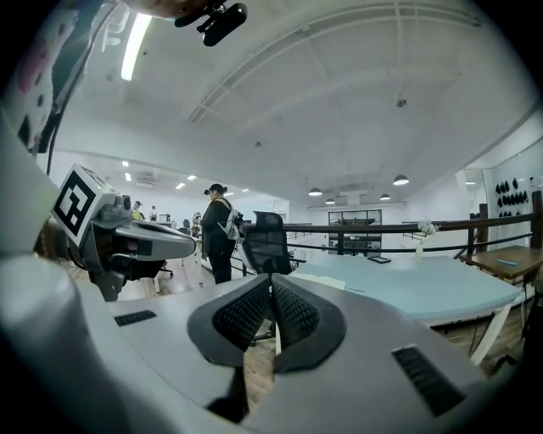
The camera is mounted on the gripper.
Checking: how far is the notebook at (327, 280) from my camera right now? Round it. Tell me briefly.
Somewhere near 2 feet.
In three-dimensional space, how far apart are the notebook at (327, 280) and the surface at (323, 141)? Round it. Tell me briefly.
I'd say 13 feet.
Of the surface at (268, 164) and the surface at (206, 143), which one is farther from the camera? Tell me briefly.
the surface at (268, 164)
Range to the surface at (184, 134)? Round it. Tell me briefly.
It's about 8 feet away.
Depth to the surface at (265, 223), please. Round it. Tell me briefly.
Close to 4 feet.
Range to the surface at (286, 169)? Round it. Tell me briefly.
Maybe 15 feet.
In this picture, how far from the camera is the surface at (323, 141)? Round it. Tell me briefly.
That's 11 feet.
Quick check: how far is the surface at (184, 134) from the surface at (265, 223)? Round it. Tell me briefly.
About 10 feet apart.
